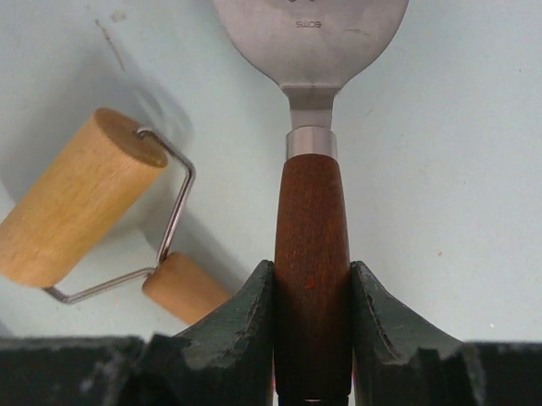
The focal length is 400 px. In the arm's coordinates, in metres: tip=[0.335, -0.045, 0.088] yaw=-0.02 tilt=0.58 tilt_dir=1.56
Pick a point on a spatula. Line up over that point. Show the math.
Spatula: pixel (313, 212)
Spot straight below the gripper: (314, 270)
Offset right in the image ≈ 0.000 m
Offset up in the image ≈ 0.027 m
Image right, in the arm's axes = (cos(yaw), sin(yaw)) = (cos(-0.02), sin(-0.02)) = (1.000, -0.020)
Image up, in the arm's axes = (-sin(yaw), cos(yaw)) = (0.020, 1.000)
Move = offset right * image right + offset up * image up = 0.000 * (1.000, -0.020) + 0.027 * (0.020, 1.000) = (0.001, 0.027) m
New position = tip + move = (0.335, -0.045) + (0.001, 0.027) = (0.336, -0.018) m
Length of the move = sqrt(0.001^2 + 0.027^2) = 0.027 m
Lined up to begin with (within 0.02 m)? 0.027 >= 0.02, so no
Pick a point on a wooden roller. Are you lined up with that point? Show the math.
Wooden roller: pixel (73, 196)
Spot straight below the gripper: (314, 270)
Offset right in the image ≈ -0.111 m
Offset up in the image ≈ 0.021 m
Image right, in the arm's axes = (cos(yaw), sin(yaw)) = (cos(-0.02), sin(-0.02)) = (1.000, -0.020)
Image up, in the arm's axes = (-sin(yaw), cos(yaw)) = (0.020, 1.000)
Move = offset right * image right + offset up * image up = -0.111 * (1.000, -0.020) + 0.021 * (0.020, 1.000) = (-0.111, 0.023) m
New position = tip + move = (0.335, -0.045) + (-0.111, 0.023) = (0.224, -0.022) m
Length of the move = sqrt((-0.111)^2 + 0.023^2) = 0.113 m
Lined up (within 0.02 m)? 0.113 >= 0.02, so no
